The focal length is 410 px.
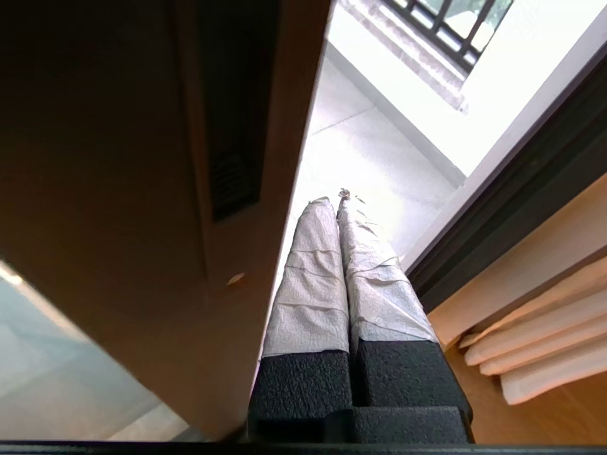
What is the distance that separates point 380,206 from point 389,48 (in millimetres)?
563

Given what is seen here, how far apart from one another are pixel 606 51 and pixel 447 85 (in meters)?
0.886

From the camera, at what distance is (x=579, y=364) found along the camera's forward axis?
2.874 ft

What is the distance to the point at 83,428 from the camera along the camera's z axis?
0.956 metres

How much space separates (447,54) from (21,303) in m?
1.489

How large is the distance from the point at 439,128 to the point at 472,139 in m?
0.133

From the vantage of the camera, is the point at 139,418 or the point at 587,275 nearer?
the point at 587,275

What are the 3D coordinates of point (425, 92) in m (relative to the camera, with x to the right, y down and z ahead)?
(0.415, -0.461, 1.418)

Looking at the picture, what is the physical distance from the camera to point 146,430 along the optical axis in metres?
0.976

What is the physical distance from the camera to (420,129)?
1.512m

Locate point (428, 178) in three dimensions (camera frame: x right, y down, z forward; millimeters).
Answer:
(452, -176, 1504)

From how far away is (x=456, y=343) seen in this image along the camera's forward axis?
113.8cm

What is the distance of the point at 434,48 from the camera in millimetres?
1398

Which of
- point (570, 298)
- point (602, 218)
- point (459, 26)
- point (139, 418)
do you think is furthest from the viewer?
point (459, 26)

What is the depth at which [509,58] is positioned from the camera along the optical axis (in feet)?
3.727

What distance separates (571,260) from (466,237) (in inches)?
7.28

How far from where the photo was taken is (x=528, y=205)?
26.52 inches

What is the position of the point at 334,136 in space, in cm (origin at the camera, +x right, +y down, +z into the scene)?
(11.1, -33.2, 152.7)

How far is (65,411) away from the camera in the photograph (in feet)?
3.166

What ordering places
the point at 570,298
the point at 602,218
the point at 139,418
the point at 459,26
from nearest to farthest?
the point at 602,218, the point at 570,298, the point at 139,418, the point at 459,26

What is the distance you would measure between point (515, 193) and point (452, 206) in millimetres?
164

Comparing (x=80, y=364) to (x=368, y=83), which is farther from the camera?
(x=368, y=83)

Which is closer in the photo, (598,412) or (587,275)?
(587,275)
